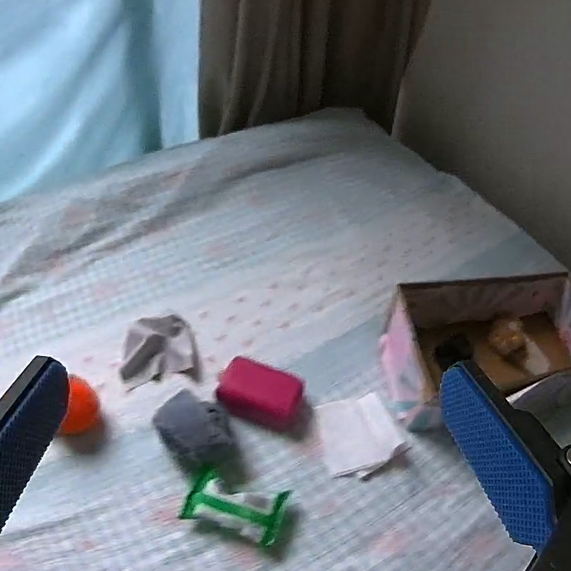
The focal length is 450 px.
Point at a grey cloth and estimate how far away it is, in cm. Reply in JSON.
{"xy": [157, 346], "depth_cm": 62.6}
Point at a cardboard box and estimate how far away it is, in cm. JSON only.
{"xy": [565, 333], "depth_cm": 59.7}
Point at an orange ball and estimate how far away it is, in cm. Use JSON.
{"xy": [82, 417], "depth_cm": 50.5}
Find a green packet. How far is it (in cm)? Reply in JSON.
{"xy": [249, 514], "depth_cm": 43.6}
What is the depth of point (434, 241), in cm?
80.6
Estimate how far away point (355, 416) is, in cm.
54.7
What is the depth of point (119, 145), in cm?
109.9
